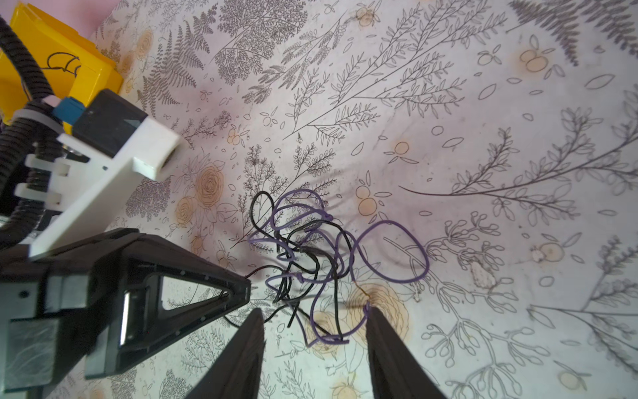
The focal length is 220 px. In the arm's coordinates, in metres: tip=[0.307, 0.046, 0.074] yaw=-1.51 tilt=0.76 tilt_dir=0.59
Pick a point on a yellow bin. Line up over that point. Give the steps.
Yellow bin: pixel (80, 72)
Going straight down, the gripper lands at: (353, 289)
Error right in the picture ≈ -0.325 m
Error up in the picture ≈ 0.224 m
Picture right, in the arm's axes = (cos(yaw), sin(yaw)) = (cos(-1.51), sin(-1.51)) = (0.061, -0.998)
Picture up, in the arm's axes = (-sin(yaw), cos(yaw)) = (0.998, 0.061)
Move = error right · picture right + error up · picture up = -0.325 · (0.061, -0.998) + 0.224 · (0.998, 0.061) = (0.204, 0.338) m
Goal = tip + move = (0.307, 0.046) + (0.204, 0.338) = (0.511, 0.384) m
Distance to move = √(0.204² + 0.338²) = 0.395 m
Lined up to begin with (within 0.02 m)? 0.395 ≥ 0.02, so no
